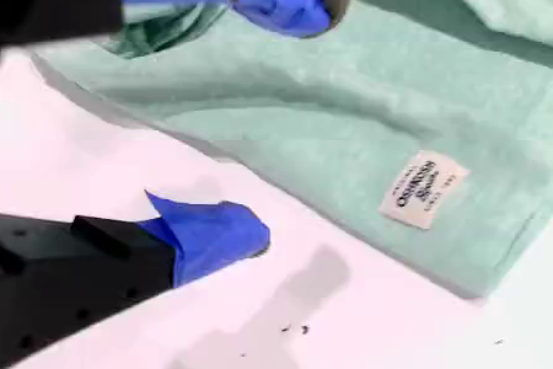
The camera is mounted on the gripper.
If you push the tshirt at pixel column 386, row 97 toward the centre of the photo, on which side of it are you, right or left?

right

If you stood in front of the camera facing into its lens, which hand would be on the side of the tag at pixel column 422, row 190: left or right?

left

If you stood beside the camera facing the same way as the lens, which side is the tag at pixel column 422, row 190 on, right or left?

right

